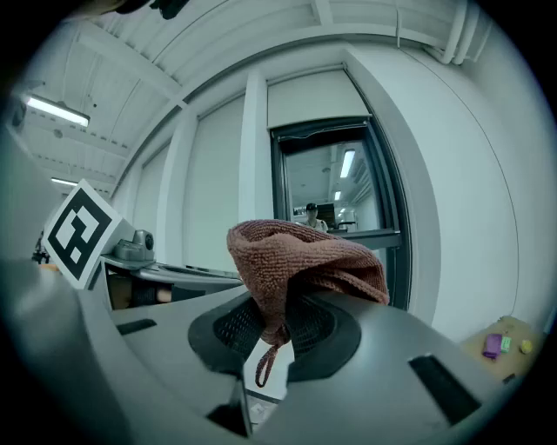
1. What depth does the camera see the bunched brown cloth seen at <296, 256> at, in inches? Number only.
2.9
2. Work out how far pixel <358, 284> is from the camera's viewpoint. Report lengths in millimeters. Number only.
78
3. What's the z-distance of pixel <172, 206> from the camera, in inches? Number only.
37.2
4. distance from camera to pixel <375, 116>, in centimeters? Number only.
61.4
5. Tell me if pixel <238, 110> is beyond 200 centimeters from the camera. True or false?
false
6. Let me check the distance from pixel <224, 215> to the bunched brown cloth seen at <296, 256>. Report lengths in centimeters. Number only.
87.8
